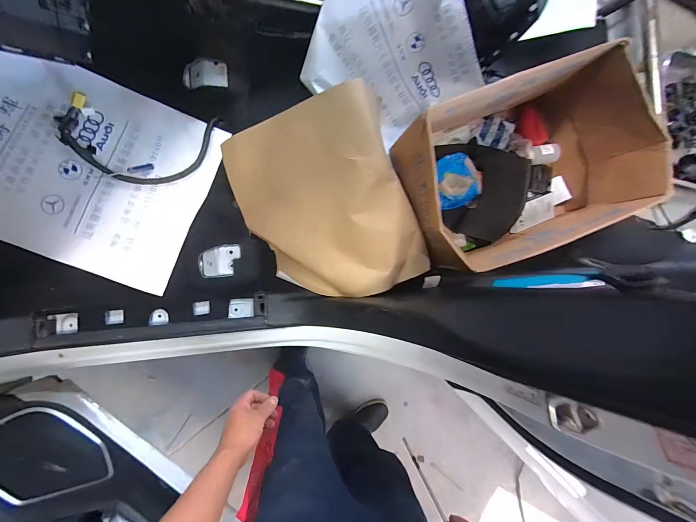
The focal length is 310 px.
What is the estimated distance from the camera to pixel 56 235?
680 millimetres

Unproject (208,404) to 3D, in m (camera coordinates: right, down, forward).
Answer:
(-0.520, 0.535, 1.153)

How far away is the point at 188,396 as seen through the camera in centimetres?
113.9

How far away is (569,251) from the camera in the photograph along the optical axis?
844 mm

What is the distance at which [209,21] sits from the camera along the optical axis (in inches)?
26.76

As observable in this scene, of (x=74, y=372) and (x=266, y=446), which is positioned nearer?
(x=266, y=446)

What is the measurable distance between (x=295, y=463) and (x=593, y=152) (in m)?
0.95

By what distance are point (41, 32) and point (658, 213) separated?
5.065 feet

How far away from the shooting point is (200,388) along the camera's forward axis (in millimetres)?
1151

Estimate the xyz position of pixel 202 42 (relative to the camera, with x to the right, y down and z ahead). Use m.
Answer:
(-0.333, -0.499, 0.707)

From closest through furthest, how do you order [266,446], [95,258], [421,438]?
[266,446], [95,258], [421,438]

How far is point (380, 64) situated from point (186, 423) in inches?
52.06

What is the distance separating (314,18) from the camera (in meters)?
0.70

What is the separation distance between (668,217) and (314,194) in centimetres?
101.3

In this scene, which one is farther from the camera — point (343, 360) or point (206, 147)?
point (343, 360)

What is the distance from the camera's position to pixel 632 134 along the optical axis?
2.187 feet

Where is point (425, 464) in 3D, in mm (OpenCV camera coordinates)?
(315, 834, 1270)

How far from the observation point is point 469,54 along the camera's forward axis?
0.75 meters

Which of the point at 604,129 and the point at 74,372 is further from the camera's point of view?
the point at 74,372

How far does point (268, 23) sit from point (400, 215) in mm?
542

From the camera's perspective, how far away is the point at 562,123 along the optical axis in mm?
795

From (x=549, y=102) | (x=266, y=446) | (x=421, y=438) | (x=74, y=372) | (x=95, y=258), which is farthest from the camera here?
(x=421, y=438)

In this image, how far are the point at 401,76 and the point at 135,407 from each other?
1348mm
